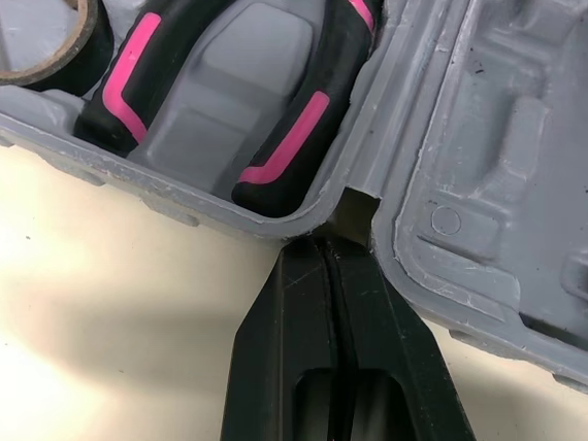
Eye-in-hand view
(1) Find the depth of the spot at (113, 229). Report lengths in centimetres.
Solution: 9.6
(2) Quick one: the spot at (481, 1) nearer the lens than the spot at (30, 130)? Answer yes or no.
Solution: No.
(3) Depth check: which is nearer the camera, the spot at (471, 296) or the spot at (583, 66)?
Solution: spot at (471, 296)
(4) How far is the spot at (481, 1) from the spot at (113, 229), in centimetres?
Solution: 10.8
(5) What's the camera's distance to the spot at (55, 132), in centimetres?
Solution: 8.4
